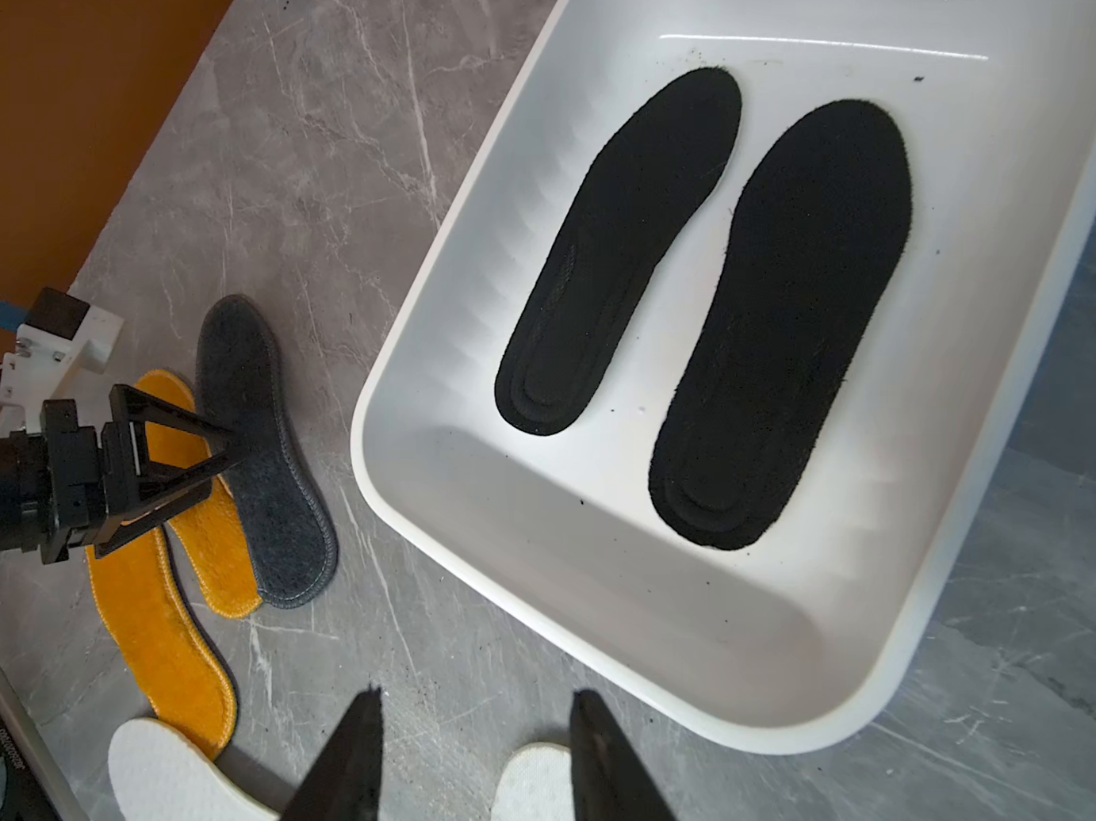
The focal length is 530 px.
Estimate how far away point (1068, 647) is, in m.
0.210
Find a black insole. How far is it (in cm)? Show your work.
Position in the image: (658, 167)
Edges: (509, 423), (715, 68)
Size in the image = sqrt((715 - 509)^2 + (423 - 68)^2) = 410 px
Actual size: about 23.8 cm
Distance = focal length * actual size / size in the image = 530 * 23.8 / 410 = 30.8 cm
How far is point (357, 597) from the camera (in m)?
0.341
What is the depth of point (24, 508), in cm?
27.4
